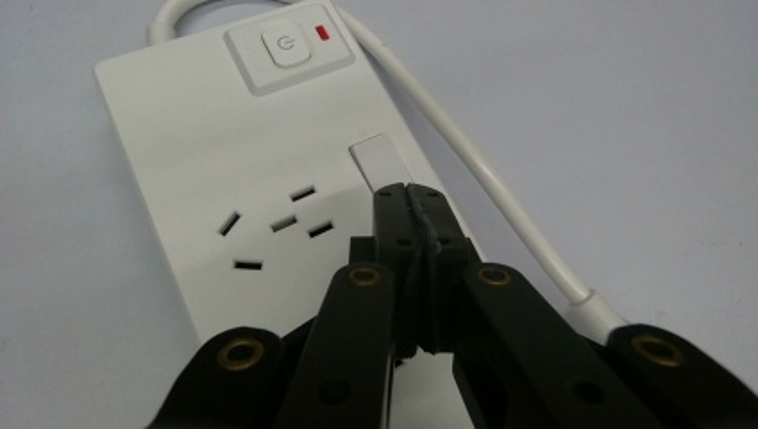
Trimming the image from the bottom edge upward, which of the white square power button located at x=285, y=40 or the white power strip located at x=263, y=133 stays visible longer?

The white square power button.

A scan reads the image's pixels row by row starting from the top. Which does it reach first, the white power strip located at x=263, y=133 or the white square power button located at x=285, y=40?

The white square power button.

